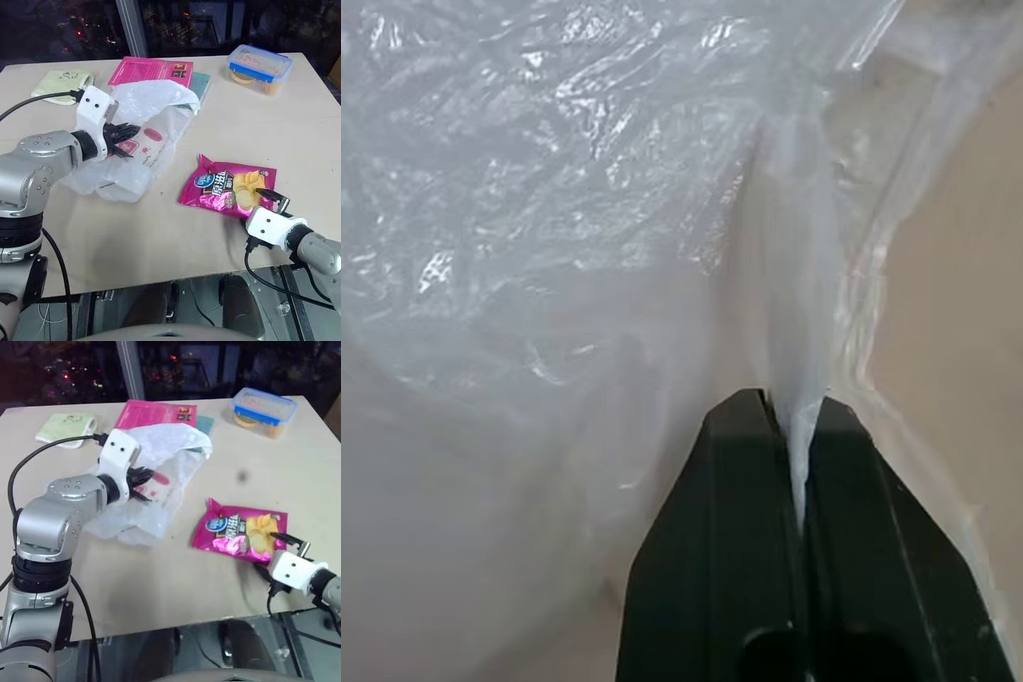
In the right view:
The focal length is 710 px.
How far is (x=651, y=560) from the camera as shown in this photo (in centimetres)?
6.4

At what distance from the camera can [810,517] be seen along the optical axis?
0.212 ft

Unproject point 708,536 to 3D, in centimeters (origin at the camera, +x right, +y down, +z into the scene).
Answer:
(0.2, 1.8, 6.3)

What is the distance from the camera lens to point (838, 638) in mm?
57

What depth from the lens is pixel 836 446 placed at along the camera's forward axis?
7.1 centimetres

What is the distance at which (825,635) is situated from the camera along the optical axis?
0.058m

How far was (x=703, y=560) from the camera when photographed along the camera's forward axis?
62 mm

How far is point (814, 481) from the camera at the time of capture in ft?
0.221

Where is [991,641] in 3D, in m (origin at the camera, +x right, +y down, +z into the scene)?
(0.025, 0.025, 0.056)

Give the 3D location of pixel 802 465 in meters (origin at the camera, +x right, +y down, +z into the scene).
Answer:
(0.012, 0.012, 0.069)

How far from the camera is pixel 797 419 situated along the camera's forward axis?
0.075m

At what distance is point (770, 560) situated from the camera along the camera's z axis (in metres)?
0.061
